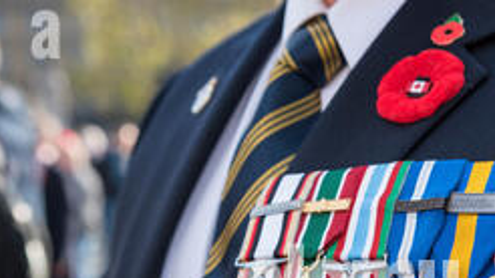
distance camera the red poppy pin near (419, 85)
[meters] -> 0.681 meters
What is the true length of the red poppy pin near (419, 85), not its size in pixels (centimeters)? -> 4.5 centimeters
